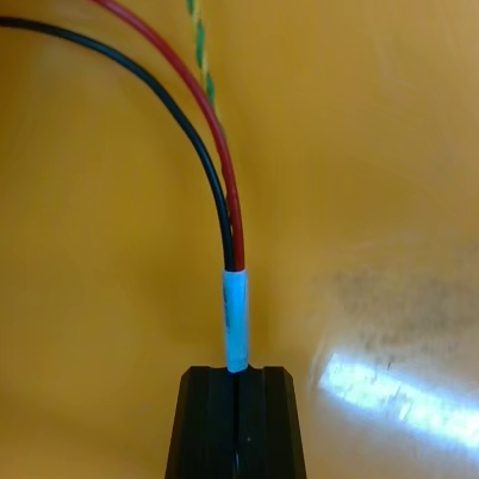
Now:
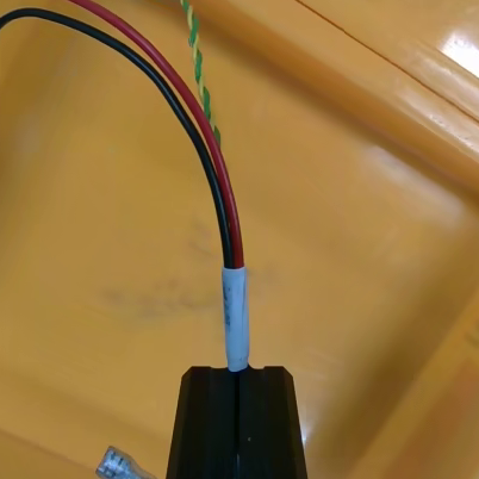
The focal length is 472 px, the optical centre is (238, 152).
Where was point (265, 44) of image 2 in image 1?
out of view
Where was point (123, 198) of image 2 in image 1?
[389, 16]
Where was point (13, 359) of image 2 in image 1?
[138, 417]
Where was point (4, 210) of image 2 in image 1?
[73, 79]
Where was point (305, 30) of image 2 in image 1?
out of view
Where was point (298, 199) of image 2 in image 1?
out of view
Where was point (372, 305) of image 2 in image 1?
out of view
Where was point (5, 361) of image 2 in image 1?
[122, 421]
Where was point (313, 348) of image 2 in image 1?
out of view
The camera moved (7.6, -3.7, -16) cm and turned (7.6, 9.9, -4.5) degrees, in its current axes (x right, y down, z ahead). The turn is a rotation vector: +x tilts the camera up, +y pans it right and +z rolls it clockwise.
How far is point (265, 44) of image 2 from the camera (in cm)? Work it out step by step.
In image 1: out of view, so can't triangulate
Estimated depth ≈ 21.7 cm
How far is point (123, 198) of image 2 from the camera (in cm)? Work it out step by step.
In image 1: (389, 16)
Lens distortion: small
With the camera's turn undone = (389, 16) rotated by (-7.6, -9.9, 4.5) degrees = (307, 94)
Parallax in x = 307 - 123 = 184 px
Pixels from centre = 307 - 238 = 69 px
Depth = (focal length * move right - pixels from centre * move ahead) / parallax = (472 * 7.6 - 69 * (-16)) / 184 = (3587.2 - (-1104)) / 184 = 4691.2 / 184 = 25.5 cm
